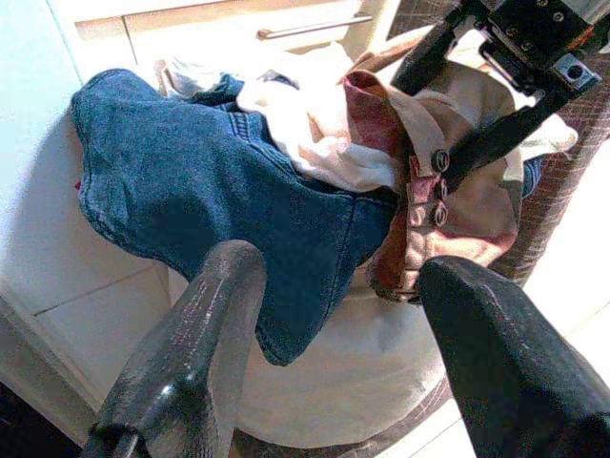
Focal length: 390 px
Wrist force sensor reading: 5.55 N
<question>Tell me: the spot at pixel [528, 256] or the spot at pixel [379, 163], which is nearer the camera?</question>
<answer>The spot at pixel [379, 163]</answer>
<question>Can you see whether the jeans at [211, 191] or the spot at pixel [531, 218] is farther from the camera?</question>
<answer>The spot at pixel [531, 218]</answer>
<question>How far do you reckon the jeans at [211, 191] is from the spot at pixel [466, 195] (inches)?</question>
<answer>Around 5.8 inches</answer>
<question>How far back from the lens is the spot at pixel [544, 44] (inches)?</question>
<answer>Around 7.1 inches</answer>
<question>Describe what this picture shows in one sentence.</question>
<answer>A dark two-fingered gripper reaches toward a heap of clothes, including blue denim and a brown buttoned garment, piled on a pale rounded container while another black gripper touches the pile from the upper right.</answer>
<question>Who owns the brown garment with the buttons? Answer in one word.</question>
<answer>Unknown</answer>
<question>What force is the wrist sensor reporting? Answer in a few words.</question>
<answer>5.55 N</answer>
